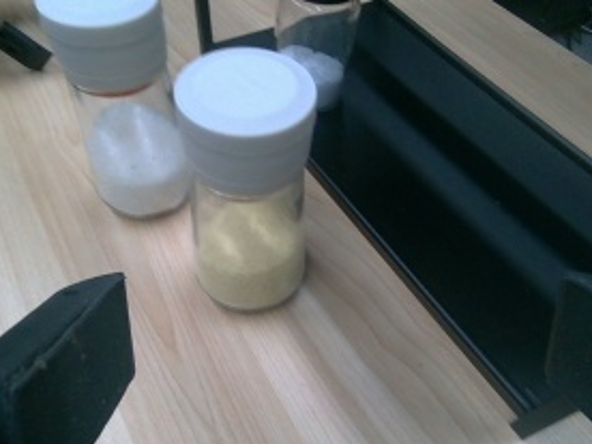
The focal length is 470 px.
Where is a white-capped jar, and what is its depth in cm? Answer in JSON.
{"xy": [245, 91], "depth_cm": 17.9}
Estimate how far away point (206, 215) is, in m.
0.216
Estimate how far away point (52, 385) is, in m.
0.065
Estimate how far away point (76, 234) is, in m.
0.299
